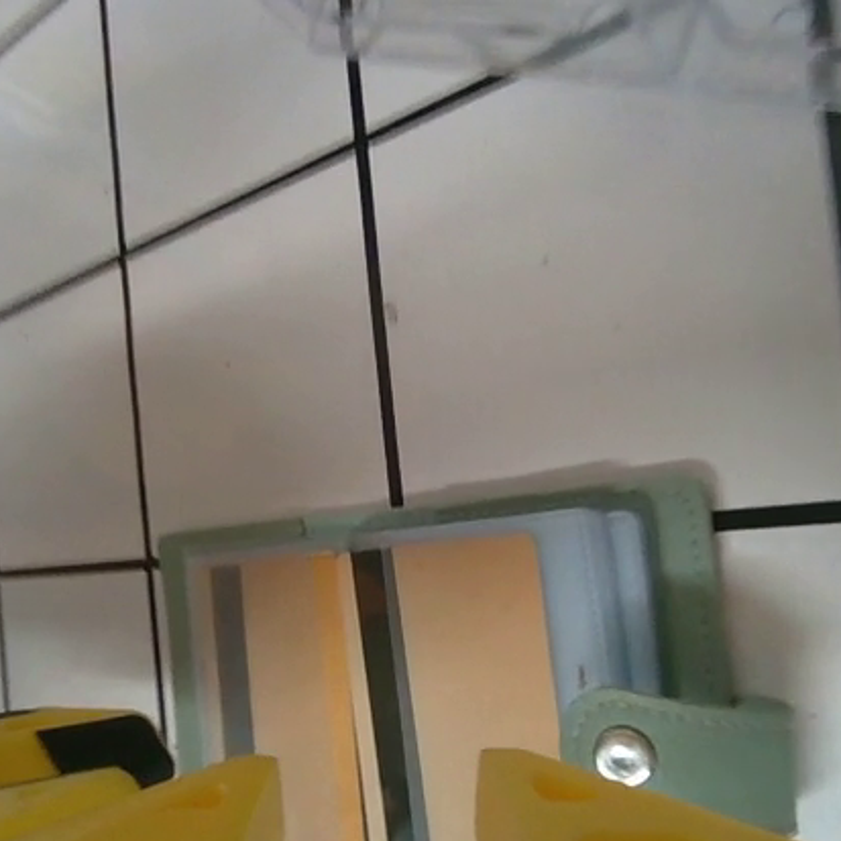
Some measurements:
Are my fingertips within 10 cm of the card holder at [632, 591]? yes
